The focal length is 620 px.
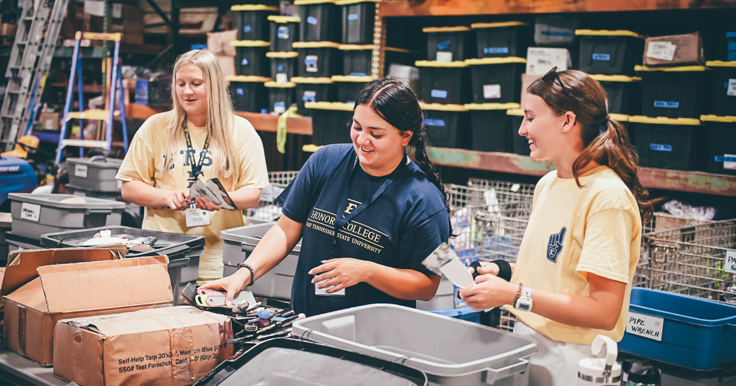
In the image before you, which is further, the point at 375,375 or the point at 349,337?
the point at 349,337

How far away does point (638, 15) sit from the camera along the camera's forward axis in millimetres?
4047

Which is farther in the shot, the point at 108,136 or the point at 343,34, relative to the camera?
the point at 108,136

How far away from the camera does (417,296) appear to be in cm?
178

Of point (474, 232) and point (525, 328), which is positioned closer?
point (525, 328)

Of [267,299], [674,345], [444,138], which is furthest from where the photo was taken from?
[444,138]

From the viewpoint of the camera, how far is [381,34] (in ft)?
14.6

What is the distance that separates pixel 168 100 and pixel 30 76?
1919 mm

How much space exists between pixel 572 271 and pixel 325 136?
130 inches

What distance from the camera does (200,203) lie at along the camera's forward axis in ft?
8.00

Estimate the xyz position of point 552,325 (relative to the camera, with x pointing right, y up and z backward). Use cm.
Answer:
(46, -33, -153)

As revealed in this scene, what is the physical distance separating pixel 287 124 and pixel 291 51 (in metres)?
0.64

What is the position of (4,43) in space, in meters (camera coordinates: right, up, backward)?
(-4.89, 2.01, -8.30)

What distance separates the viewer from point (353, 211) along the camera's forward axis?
181 cm

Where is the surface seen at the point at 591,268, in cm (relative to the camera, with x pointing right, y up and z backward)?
(50, -17, -138)

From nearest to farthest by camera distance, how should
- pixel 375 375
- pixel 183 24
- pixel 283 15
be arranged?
pixel 375 375, pixel 283 15, pixel 183 24

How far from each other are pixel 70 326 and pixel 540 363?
3.73 ft

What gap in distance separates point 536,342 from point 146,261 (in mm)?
1110

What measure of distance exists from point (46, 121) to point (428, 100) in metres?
5.96

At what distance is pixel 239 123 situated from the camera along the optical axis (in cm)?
273

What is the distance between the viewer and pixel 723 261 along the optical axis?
271 centimetres

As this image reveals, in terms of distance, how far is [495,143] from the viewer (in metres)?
3.94

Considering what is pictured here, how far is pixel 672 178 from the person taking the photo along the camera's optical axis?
131 inches
